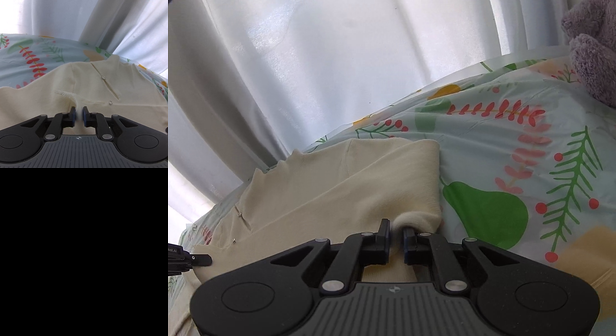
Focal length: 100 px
Operator: i need the depth for the cream small garment at (104, 90)
Robot: About 22.2 cm.
Operator: i need the depth for the surface at (67, 44)
Robot: About 26.9 cm.
Operator: i need the depth for the surface at (39, 27)
Robot: About 24.5 cm.
Operator: i need the depth for the surface at (69, 120)
Robot: About 9.1 cm.
